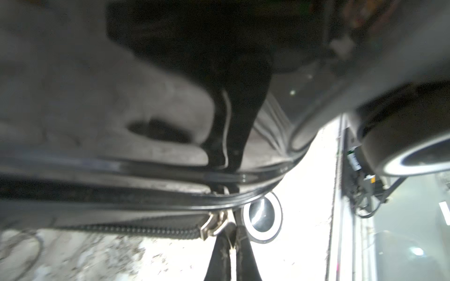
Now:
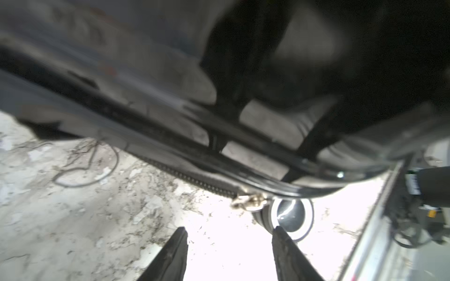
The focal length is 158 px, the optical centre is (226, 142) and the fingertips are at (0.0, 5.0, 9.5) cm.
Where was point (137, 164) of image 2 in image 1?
[86, 244]
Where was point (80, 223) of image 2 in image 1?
out of view
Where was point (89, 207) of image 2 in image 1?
out of view
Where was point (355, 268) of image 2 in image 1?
[337, 255]
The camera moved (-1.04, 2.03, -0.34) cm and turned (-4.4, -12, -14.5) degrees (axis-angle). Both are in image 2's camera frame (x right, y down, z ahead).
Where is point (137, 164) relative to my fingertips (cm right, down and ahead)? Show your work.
In image 1: (86, 244)
Lens distortion: small, but non-square pixels can throw off triangulation
Estimated depth ≈ 17.0 cm
Right of the camera ≈ -9.6 cm
Down from the camera ≈ 2.2 cm
Offset = (right, down, depth) - fingertips = (-9.6, 2.2, 17.0) - (0.0, 5.0, 9.5) = (-9.6, -2.8, 7.5) cm
Between the fingers? no
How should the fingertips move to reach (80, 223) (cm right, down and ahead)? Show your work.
In image 1: out of view, so can't triangulate
Estimated depth ≈ 14.3 cm
Right of the camera ≈ -13.4 cm
Down from the camera ≈ 6.9 cm
Offset = (right, down, depth) - fingertips = (-13.4, 6.9, 14.3) - (0.0, 5.0, 9.5) = (-13.4, 1.9, 4.8) cm
Between the fingers? no
